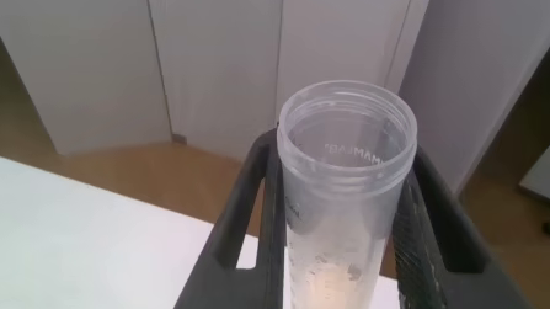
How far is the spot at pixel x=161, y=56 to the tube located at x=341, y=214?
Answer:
1.297 metres
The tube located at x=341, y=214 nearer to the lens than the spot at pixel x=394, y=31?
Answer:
yes
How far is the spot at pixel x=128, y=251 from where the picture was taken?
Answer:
0.435 metres
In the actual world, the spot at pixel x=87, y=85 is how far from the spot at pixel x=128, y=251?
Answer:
1.042 metres
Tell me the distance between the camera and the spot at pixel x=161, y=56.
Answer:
1.301 metres
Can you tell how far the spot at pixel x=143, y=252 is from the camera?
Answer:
0.435 metres
